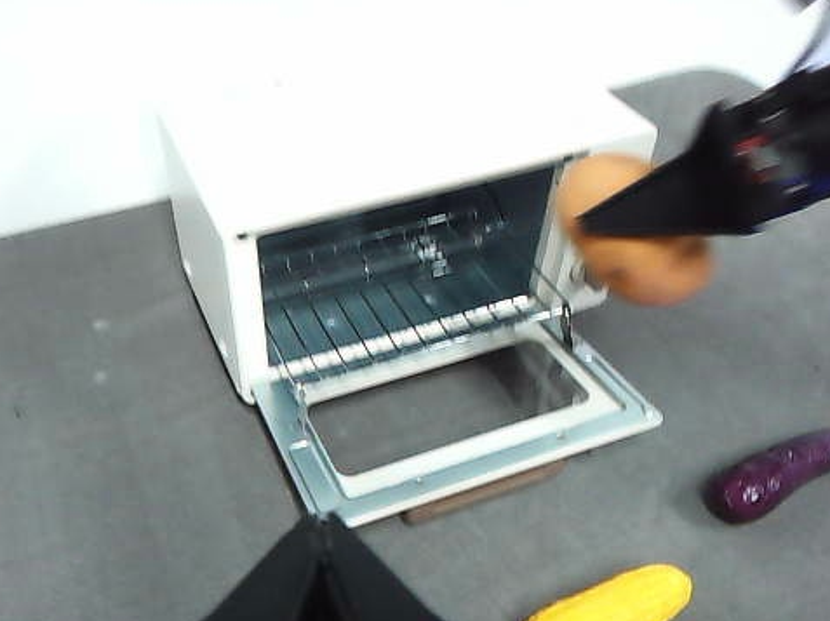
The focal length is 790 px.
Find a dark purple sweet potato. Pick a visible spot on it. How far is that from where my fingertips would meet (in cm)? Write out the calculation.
Where the fingertips would meet: pixel (325, 570), depth ≈ 12.3 cm
Dark purple sweet potato: pixel (761, 482), depth ≈ 58.6 cm
Ahead = object depth − fingertip depth = 58.6 − 12.3 = 46.3 cm
Right of the fingertips ≈ 32.5 cm
Down from the fingertips ≈ 4.6 cm
Total distance = √(ahead² + right² + down²) = √(46.3² + 32.5² + 4.6²) = 56.8 cm
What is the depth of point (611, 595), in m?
0.53
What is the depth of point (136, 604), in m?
0.57
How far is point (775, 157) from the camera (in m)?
0.38
